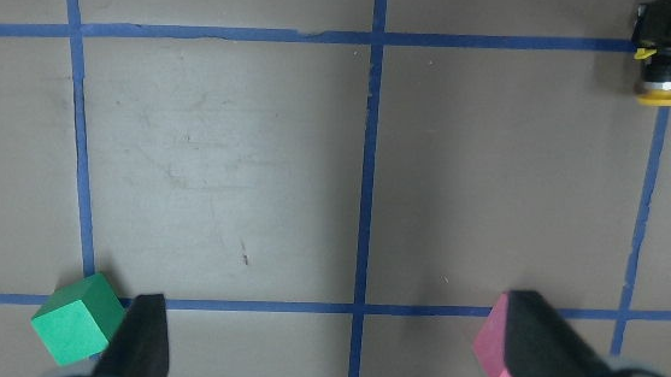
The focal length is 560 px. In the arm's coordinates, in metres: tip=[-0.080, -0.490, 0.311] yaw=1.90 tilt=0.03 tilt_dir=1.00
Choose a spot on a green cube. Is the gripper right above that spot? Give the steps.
Green cube: pixel (75, 324)
Where the gripper would land: (309, 126)
Offset right in the image ≈ -0.191 m
Offset up in the image ≈ -0.150 m
Image right, in the arm's axes = (cos(yaw), sin(yaw)) = (cos(1.90), sin(1.90)) = (-0.323, 0.946)
Image up, in the arm's axes = (-sin(yaw), cos(yaw)) = (-0.946, -0.323)
Move = offset right · image right + offset up · image up = -0.191 · (-0.323, 0.946) + (-0.150) · (-0.946, -0.323) = (0.204, -0.132) m
New position = tip + move = (-0.080, -0.490) + (0.204, -0.132) = (0.124, -0.622) m
Distance to move = √(0.204² + (-0.132)²) = 0.243 m
Lined up (within 0.02 m)? 0.243 ≥ 0.02, so no
